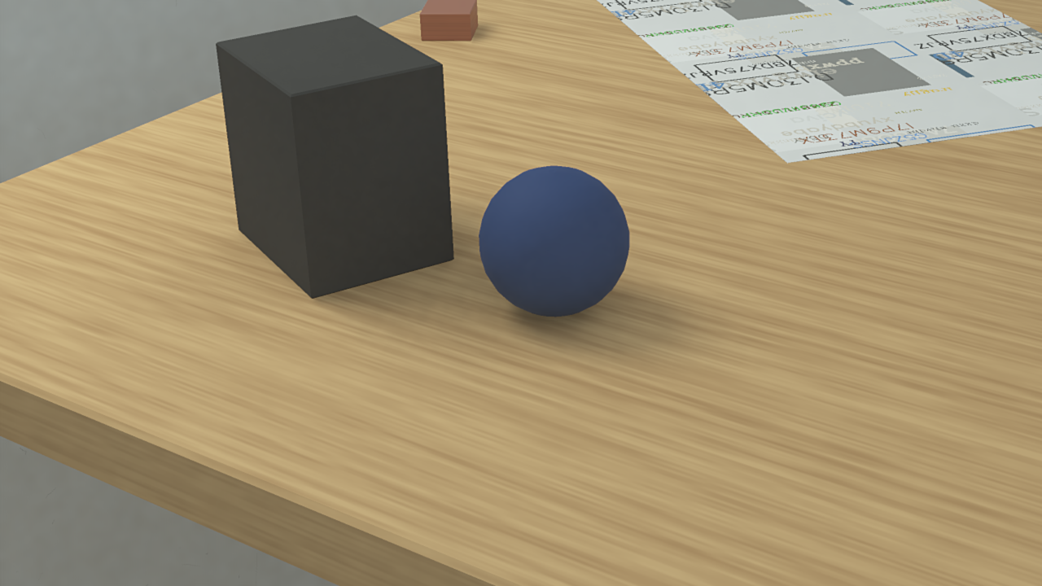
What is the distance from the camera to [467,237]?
0.68 metres

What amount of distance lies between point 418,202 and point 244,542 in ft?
0.55

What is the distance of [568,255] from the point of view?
22.74 inches

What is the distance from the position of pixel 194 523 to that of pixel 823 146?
0.72 meters

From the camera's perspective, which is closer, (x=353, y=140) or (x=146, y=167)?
(x=353, y=140)

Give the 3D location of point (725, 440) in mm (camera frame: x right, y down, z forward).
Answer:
(67, 49, 529)

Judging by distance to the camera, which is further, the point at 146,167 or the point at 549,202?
the point at 146,167

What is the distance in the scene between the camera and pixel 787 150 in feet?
2.47

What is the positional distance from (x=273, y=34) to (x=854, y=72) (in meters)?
0.34

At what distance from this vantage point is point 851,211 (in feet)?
2.26

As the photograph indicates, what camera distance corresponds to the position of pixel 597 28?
0.93 m

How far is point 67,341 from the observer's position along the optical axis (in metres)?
0.61

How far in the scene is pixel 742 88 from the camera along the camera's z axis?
83.2 cm

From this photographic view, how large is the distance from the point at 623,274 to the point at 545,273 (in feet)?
0.23

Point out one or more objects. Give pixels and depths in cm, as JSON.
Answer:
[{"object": "block", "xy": [448, 20], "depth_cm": 91.4}, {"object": "ball", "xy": [553, 241], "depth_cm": 57.7}]

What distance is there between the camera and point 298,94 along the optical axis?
0.59 meters

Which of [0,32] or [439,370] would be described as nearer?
[439,370]

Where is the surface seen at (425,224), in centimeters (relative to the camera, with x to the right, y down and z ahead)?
(-3.8, -2.8, 64.5)
